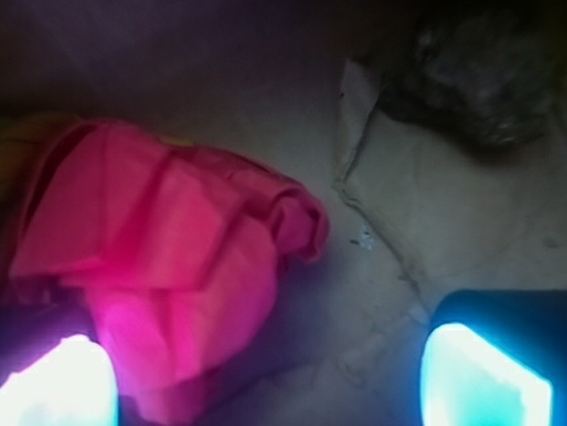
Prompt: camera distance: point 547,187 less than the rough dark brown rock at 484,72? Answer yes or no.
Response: no

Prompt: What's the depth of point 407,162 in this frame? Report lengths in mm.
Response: Depth: 107 mm.

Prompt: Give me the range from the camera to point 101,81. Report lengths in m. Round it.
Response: The depth is 0.09 m.

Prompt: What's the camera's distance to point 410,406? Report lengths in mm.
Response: Roughly 98 mm.

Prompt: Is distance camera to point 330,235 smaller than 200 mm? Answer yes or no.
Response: yes

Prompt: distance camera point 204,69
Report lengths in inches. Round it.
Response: It's about 4 in away.

